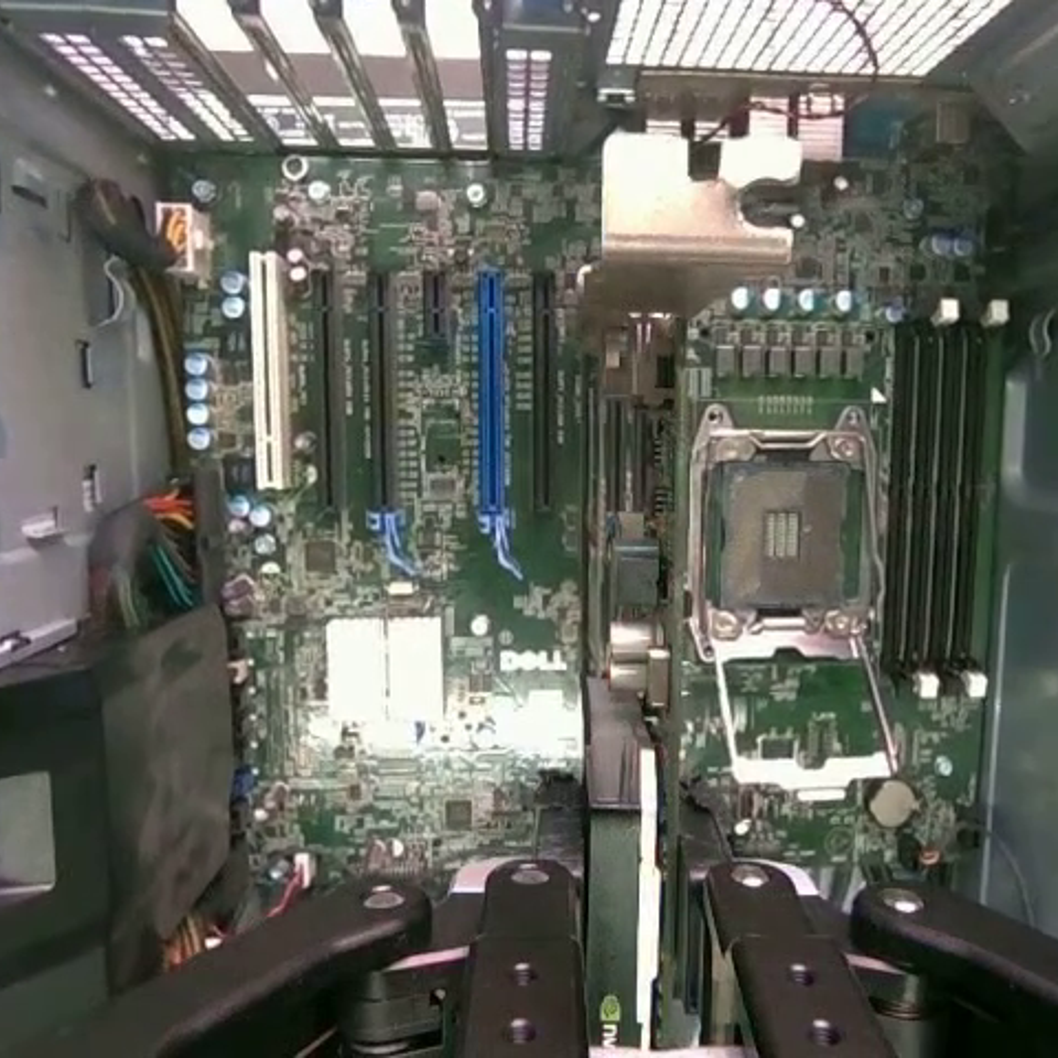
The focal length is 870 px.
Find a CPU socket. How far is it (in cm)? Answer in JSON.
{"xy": [783, 530], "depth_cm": 34.8}
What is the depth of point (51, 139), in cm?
24.6
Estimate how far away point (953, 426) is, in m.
0.347
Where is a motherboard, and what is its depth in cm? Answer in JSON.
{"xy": [408, 660], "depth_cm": 33.9}
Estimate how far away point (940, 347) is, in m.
0.343
